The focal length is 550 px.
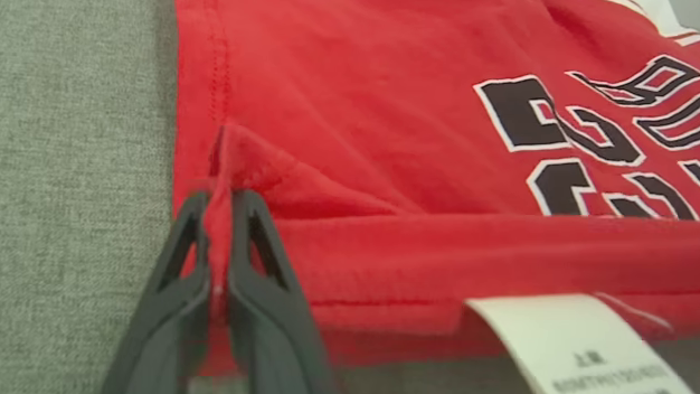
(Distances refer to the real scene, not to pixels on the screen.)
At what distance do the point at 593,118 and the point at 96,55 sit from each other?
0.733 ft

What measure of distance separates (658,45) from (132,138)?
0.967 feet

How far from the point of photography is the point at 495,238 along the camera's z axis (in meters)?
0.139

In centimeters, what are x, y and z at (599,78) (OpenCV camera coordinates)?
(12.7, -6.2, 31.7)

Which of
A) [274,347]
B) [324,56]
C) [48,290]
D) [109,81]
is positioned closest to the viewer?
[274,347]

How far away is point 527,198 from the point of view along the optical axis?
0.214 metres

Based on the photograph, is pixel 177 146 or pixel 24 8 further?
pixel 24 8

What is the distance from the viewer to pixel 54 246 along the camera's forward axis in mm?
137

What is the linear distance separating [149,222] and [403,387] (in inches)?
3.32

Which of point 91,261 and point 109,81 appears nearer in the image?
point 91,261

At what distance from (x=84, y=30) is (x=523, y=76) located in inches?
7.89

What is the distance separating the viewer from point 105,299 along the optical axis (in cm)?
13.6

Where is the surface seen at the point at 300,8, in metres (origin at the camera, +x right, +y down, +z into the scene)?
(-0.022, -0.086, 0.247)

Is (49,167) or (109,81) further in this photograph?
(109,81)

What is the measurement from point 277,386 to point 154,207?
105 millimetres

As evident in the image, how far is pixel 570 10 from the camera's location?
0.346 metres

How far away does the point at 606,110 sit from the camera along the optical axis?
0.292 meters

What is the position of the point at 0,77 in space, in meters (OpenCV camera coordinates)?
(-0.119, -0.041, 0.165)

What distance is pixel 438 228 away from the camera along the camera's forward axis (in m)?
0.135

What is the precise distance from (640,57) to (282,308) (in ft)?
1.031

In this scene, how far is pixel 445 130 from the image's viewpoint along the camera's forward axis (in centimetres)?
22.1

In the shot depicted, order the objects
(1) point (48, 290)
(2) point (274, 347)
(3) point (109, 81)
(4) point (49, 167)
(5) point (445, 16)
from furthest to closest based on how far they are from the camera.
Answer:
(5) point (445, 16)
(3) point (109, 81)
(4) point (49, 167)
(1) point (48, 290)
(2) point (274, 347)

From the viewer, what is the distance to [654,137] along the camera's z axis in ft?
0.948
